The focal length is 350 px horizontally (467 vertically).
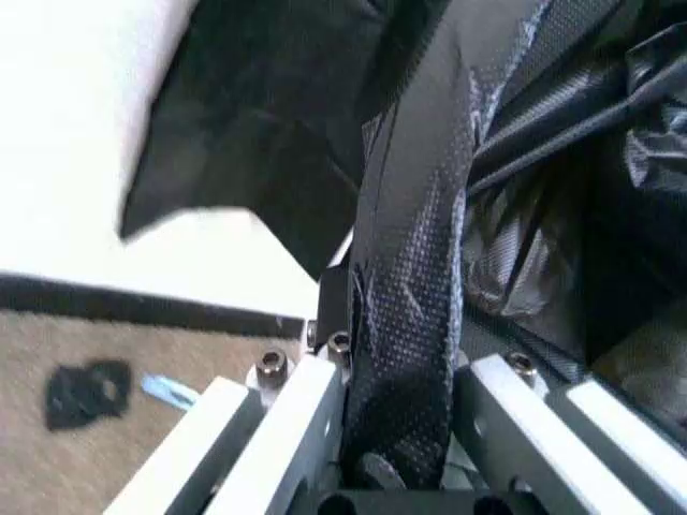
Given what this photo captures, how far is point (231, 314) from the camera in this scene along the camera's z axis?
57.0 cm

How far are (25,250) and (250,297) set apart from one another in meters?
0.277

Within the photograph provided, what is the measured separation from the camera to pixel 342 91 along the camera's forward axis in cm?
35.6

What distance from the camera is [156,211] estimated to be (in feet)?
1.064

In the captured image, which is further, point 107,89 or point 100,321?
point 100,321

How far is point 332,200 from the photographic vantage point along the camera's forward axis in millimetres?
403

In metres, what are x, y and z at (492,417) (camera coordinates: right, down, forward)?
(0.033, 0.026, 0.075)

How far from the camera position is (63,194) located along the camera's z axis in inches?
13.18

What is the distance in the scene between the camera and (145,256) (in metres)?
0.428

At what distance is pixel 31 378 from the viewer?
39.2 centimetres

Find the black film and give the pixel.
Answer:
[413,279]

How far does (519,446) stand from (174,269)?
0.470 meters

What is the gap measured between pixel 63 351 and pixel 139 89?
0.939 feet

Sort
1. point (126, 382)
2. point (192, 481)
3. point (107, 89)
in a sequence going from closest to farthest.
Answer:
point (192, 481)
point (107, 89)
point (126, 382)

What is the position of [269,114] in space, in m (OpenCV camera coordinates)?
(-0.073, -0.110, 0.348)

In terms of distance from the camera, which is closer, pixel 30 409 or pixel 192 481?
pixel 192 481

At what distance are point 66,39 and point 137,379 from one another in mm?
331

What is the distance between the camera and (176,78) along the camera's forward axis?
0.242 m
